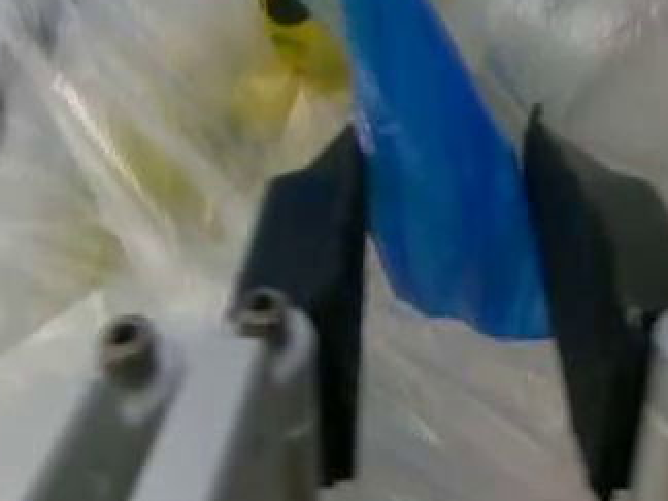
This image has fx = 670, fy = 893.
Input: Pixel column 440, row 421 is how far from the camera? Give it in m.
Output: 0.261 metres
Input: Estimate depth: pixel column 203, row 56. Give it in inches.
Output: 7.7 inches
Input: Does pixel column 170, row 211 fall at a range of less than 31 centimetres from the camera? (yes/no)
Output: Yes
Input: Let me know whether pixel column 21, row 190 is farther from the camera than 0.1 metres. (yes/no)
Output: Yes
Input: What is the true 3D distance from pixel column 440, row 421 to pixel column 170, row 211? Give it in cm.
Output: 12.1 centimetres
